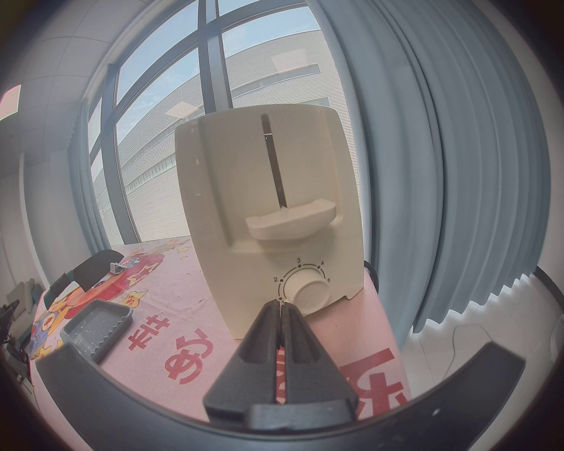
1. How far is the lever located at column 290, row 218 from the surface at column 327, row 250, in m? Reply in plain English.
The surface at column 327, row 250 lies at a distance from the lever located at column 290, row 218 of about 0.038 m.
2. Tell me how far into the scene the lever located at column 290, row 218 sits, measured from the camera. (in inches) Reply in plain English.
The range from the camera to the lever located at column 290, row 218 is 2.9 in.
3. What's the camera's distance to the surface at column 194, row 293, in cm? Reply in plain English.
The surface at column 194, row 293 appears at a camera distance of 16.3 cm.
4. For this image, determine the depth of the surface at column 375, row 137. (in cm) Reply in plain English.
The surface at column 375, row 137 appears at a camera distance of 33.7 cm.
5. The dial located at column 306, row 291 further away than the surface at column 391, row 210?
nope
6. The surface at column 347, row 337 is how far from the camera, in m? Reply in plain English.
The depth of the surface at column 347, row 337 is 0.082 m.
